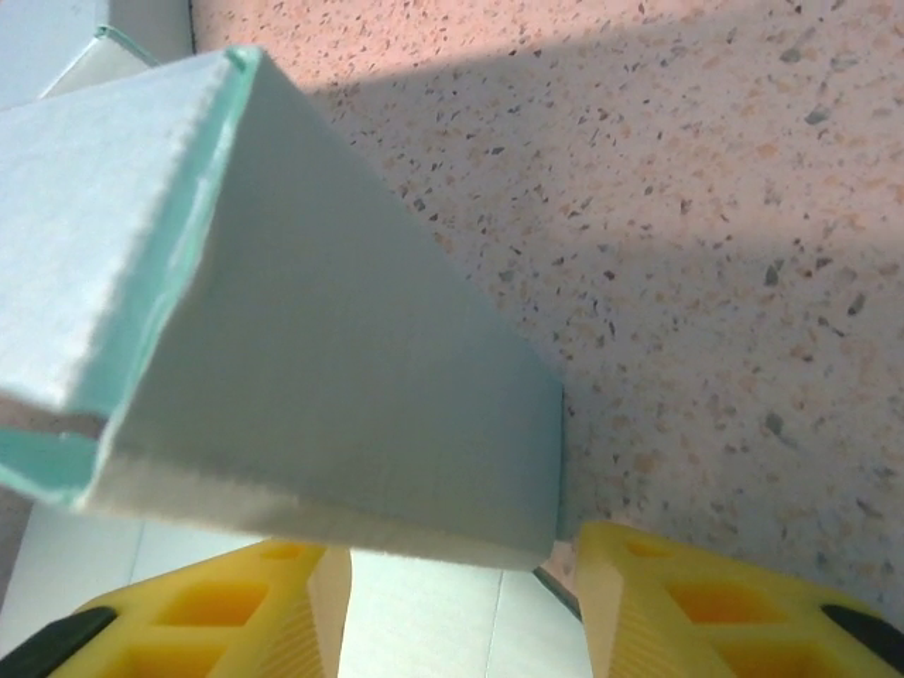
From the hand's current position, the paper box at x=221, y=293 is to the left.
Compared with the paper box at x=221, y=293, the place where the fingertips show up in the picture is lower.
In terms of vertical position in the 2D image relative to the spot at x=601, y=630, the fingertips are further up.
